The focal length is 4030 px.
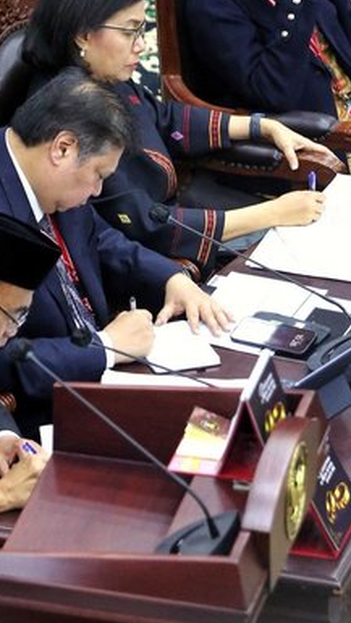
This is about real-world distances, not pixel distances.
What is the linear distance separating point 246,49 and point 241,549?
3.90 metres

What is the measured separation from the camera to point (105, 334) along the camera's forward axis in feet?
23.2

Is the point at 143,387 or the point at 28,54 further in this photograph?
the point at 28,54

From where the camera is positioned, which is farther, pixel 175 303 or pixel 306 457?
pixel 175 303

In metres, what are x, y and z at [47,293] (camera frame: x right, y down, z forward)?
(-0.23, -0.03, 7.36)

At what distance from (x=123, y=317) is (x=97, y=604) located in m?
1.89

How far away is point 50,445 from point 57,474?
60 cm

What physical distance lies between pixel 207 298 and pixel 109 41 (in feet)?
2.77

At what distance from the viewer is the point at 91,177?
7038 millimetres

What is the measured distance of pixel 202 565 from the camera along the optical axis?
5109 millimetres

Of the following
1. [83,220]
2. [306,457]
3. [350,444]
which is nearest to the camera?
[306,457]

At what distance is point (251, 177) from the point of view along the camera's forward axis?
29.1 ft

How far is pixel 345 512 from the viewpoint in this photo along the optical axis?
5.98m

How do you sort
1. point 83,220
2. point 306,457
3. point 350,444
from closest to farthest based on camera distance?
point 306,457 < point 350,444 < point 83,220

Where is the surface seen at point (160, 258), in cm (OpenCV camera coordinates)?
(-3, -10, 780)

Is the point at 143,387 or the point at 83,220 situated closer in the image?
the point at 143,387

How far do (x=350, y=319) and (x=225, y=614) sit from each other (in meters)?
1.91

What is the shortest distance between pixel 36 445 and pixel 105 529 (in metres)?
1.18

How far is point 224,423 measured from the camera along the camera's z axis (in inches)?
232

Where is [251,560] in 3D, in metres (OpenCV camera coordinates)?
(0.10, 0.32, 5.18)

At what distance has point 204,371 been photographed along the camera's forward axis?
22.6 feet

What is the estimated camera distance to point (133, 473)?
5848 mm

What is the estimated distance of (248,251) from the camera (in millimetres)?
7596
